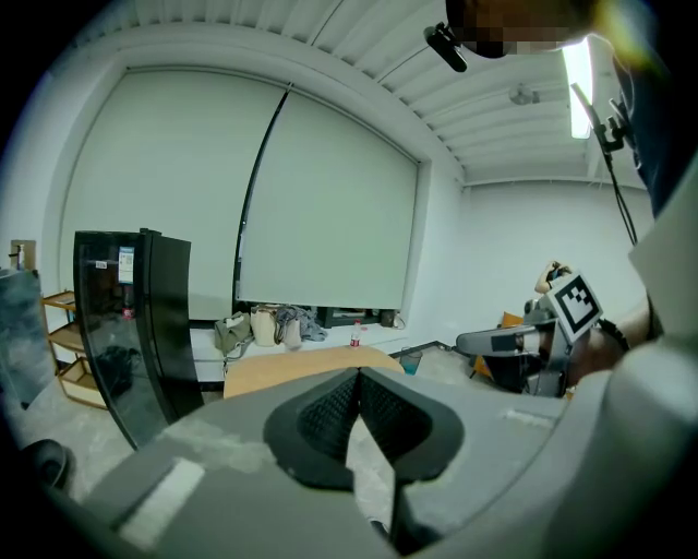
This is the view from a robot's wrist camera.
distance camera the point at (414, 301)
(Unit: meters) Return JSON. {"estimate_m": 1.835}
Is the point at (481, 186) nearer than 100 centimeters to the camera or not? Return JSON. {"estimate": false}
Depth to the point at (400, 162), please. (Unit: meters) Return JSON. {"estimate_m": 1.655}
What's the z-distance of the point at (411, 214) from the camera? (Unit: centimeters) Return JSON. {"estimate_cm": 185.8}
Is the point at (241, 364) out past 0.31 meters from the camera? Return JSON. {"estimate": true}
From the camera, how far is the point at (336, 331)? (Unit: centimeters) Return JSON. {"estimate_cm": 153.5}
